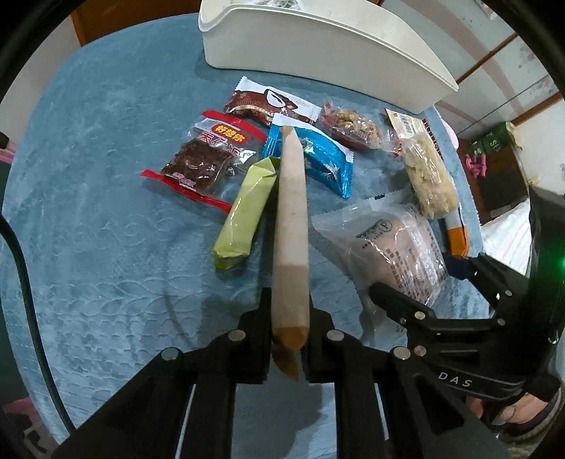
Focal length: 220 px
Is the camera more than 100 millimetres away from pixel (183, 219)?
yes
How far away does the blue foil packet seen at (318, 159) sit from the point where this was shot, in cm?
15.4
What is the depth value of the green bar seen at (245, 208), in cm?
12.3
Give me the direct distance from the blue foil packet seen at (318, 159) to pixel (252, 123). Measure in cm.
6.7
